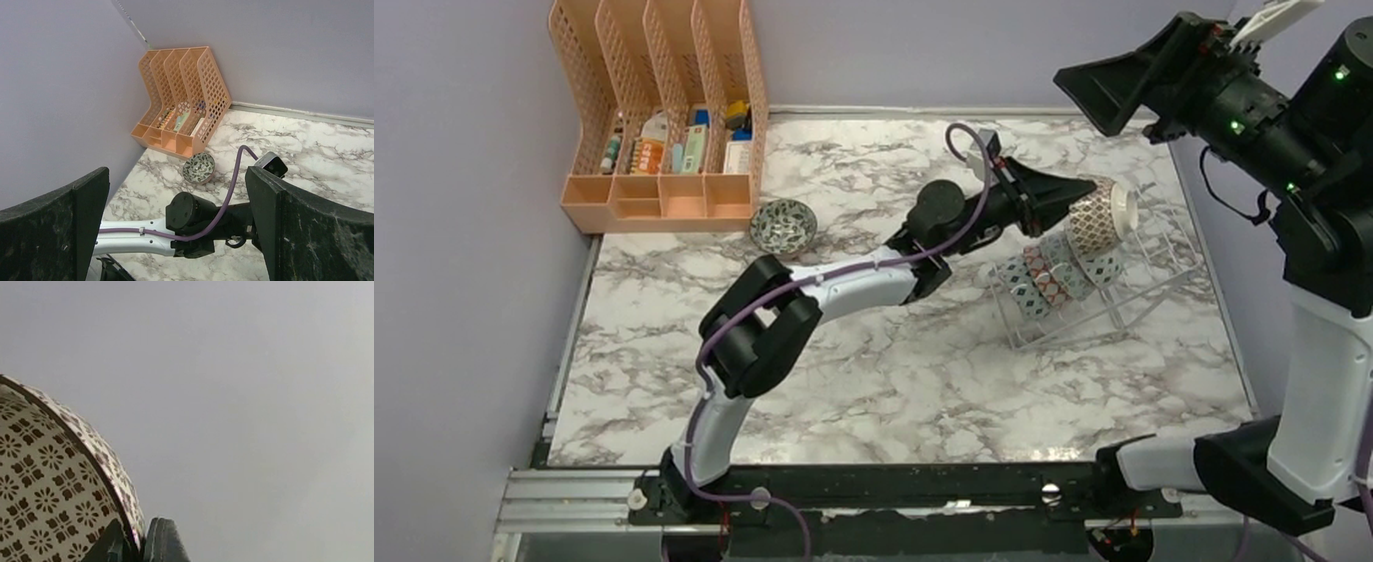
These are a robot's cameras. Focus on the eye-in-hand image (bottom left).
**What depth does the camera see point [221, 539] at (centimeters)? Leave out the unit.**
67.7

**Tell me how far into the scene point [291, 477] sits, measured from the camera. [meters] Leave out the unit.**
0.673

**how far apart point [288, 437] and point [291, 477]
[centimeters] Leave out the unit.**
6.7

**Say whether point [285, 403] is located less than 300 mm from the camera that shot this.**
No.

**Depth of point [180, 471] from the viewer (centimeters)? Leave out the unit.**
60.3

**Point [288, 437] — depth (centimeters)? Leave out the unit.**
64.0

